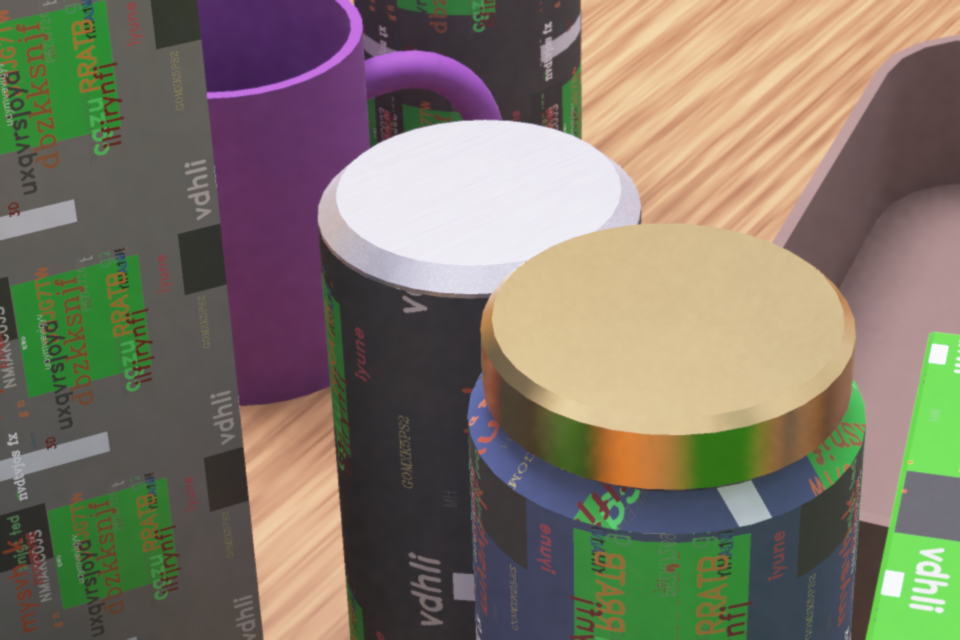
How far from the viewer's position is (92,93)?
1.353 feet

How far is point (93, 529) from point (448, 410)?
0.243ft

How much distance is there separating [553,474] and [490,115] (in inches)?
9.89

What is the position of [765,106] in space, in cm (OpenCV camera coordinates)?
(9.1, -6.8, 76.8)

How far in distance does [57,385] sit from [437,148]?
10.5cm

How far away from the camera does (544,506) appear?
1.309 ft

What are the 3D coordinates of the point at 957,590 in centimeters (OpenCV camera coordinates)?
(5.9, 3.4, 29.8)

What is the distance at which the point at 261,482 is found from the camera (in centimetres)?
61.1

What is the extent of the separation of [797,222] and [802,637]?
21.3cm

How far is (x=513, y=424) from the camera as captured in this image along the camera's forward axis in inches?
15.80

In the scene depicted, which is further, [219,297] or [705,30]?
[705,30]

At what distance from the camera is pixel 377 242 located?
0.473 m

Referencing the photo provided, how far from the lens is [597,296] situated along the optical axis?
415 mm

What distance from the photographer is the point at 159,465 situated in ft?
1.503

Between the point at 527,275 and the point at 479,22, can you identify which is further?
the point at 479,22

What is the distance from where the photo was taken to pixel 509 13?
0.668 meters

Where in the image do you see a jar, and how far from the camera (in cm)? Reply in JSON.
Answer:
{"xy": [665, 443], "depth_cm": 38.6}

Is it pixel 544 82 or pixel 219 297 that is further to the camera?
pixel 544 82
